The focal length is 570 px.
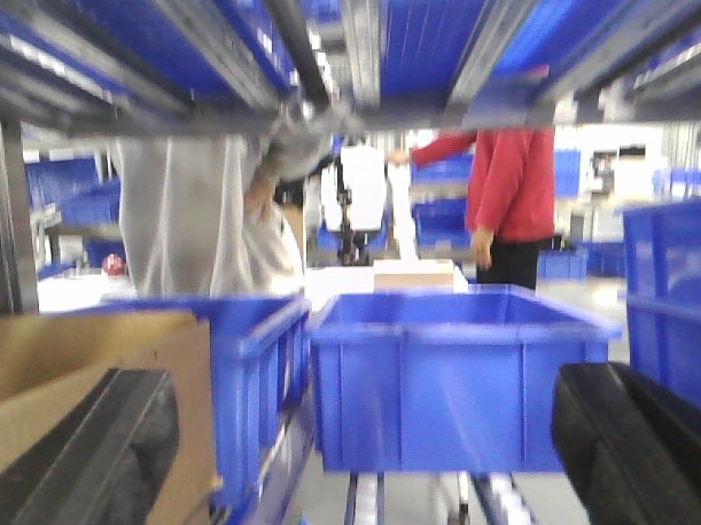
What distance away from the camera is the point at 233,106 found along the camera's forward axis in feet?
3.010

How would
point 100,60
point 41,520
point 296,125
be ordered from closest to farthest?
point 41,520 → point 100,60 → point 296,125

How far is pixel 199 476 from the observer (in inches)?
19.67

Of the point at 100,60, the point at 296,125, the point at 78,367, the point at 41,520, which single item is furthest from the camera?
the point at 296,125

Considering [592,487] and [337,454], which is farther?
[337,454]

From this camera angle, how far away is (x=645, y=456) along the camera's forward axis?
0.298 ft

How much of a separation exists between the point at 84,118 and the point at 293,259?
0.679m

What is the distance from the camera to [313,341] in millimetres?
640

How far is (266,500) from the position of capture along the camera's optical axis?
0.553m

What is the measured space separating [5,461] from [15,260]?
2.801ft

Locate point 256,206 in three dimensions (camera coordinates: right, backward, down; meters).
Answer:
(-0.236, -1.419, -0.140)

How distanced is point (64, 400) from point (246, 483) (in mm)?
317

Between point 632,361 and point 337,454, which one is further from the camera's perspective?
point 632,361

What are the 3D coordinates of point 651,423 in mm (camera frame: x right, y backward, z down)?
(51, -97, 27)

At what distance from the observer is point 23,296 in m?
1.062

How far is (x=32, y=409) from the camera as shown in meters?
0.281

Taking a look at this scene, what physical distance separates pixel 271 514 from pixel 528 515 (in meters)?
0.248

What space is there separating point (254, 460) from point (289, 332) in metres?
0.221

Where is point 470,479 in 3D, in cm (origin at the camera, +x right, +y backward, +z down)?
(15.3, -72.9, 27.6)

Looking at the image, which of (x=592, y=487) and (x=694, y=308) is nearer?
(x=592, y=487)

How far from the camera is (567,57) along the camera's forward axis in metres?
0.800

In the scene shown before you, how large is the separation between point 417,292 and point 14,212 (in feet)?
2.405

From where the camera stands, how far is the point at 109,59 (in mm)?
700
